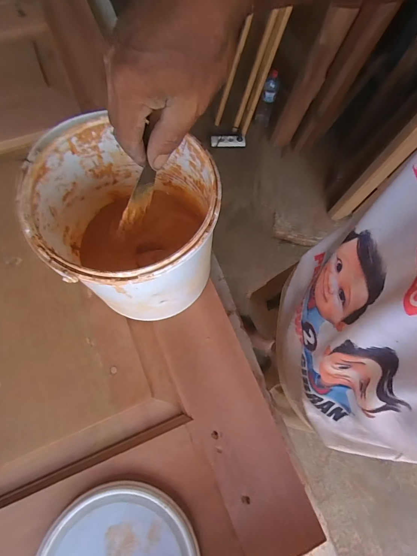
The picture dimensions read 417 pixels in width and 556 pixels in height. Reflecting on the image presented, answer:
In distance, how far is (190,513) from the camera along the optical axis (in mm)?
345

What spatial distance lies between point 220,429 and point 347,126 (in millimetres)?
1729

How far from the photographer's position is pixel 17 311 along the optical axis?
41.7 centimetres

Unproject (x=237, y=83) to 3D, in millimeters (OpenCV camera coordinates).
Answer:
(143, -969, 1465)

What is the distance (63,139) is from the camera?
293mm

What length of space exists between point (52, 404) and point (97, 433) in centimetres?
7.1

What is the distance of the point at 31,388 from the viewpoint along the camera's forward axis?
1.278 feet

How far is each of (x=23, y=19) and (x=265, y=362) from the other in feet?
4.174

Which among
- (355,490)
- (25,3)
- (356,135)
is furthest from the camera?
(356,135)

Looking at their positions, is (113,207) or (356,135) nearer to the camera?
(113,207)

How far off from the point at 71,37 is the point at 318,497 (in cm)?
157.1

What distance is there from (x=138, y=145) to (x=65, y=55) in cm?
54.0

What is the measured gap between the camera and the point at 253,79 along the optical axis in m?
1.472

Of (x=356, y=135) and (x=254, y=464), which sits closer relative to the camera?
(x=254, y=464)

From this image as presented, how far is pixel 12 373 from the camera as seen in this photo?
392 mm

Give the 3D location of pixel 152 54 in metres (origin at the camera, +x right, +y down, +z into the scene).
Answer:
(-0.036, -0.142, 0.187)

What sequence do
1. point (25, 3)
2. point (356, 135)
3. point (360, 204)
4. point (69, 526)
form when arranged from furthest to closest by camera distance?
point (356, 135)
point (360, 204)
point (25, 3)
point (69, 526)

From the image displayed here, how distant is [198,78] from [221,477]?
416mm

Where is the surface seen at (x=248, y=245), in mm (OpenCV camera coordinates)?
(193, -160, 1431)

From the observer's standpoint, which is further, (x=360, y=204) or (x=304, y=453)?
(x=360, y=204)

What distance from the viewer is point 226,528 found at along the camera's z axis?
1.122 ft

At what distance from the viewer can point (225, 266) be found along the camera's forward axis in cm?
136.1

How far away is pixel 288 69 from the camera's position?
1.484m
